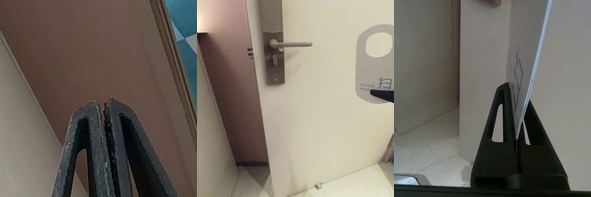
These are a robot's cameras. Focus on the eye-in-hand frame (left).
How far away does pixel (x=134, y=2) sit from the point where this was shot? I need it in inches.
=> 35.0 in
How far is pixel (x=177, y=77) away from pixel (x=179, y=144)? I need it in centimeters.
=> 18.2 cm
